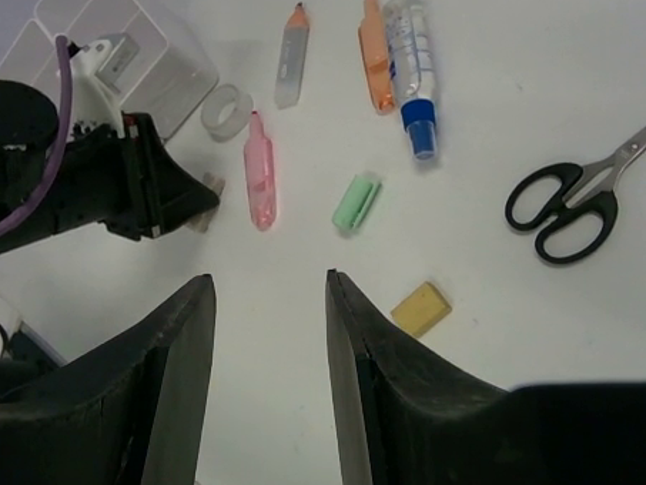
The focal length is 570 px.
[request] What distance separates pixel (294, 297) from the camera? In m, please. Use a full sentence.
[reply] From the viewpoint of this photo, pixel (294, 297) is 0.436m away.
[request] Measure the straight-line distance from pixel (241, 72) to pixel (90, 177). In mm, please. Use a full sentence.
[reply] Pixel (241, 72) and pixel (90, 177) sit about 211mm from each other.
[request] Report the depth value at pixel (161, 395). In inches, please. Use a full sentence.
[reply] In this image, the depth of pixel (161, 395) is roughly 3.3in.
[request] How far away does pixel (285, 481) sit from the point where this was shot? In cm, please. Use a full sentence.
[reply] From where the picture was taken, pixel (285, 481) is about 40.1cm away.
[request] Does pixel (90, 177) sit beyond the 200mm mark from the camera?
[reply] yes
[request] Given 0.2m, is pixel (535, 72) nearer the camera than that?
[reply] no
